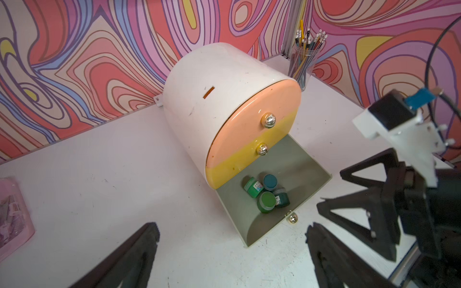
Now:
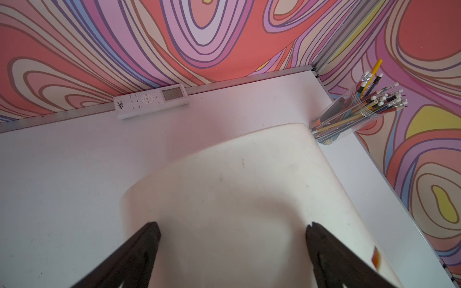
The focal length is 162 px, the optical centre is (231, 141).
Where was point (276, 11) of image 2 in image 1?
[236, 22]
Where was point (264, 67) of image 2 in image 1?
hidden
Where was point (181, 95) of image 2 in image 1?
hidden
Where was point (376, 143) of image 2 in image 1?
[345, 85]
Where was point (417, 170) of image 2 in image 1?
[378, 87]
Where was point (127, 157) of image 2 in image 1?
[165, 123]
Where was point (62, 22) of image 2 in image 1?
[128, 56]
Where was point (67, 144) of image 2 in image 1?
[133, 124]
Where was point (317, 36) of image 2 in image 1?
[274, 30]
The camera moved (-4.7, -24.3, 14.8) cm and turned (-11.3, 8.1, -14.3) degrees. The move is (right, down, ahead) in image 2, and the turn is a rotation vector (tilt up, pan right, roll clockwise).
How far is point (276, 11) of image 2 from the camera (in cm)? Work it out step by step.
Same point in image 1: (236, 22)
Lens distortion: small, but non-square pixels can throw off triangulation
Estimated depth ≈ 37.3 cm
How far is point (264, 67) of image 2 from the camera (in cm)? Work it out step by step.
Same point in image 1: hidden, so can't triangulate
Estimated depth ≈ 51.6 cm
